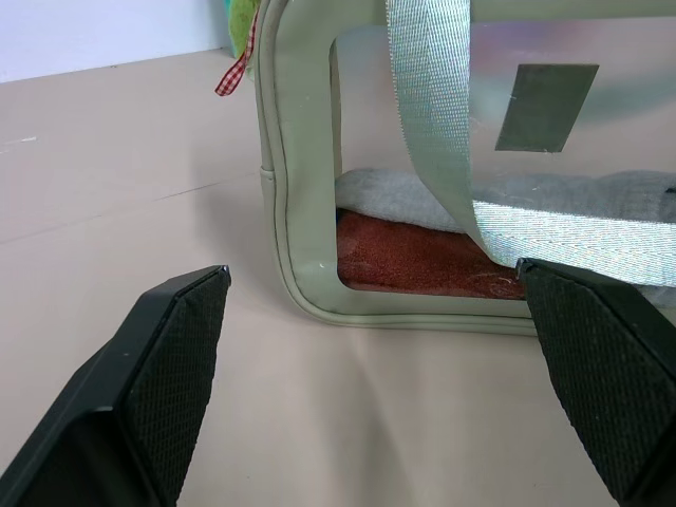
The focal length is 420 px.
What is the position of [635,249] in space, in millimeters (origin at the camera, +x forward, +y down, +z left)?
(154, -2, -112)

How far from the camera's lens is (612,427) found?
68mm

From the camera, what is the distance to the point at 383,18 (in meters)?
0.130

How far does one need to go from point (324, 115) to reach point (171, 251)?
13.5cm

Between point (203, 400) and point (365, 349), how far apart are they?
11.3 centimetres

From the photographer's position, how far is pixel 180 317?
0.238 ft

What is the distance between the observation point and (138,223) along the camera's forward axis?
0.861ft

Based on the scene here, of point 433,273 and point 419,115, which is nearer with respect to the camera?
point 419,115

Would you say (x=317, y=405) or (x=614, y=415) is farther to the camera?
(x=317, y=405)

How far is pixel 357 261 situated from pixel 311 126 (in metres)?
0.074

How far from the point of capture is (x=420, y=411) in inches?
6.35

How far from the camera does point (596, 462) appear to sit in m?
0.071

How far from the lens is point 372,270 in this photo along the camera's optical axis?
0.201 meters

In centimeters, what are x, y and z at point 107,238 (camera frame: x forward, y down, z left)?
(25.1, -1.0, 14.1)

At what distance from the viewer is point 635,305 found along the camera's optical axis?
7.0 cm

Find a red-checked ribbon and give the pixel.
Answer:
(231, 77)

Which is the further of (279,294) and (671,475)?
(279,294)

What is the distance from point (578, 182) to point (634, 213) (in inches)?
1.08
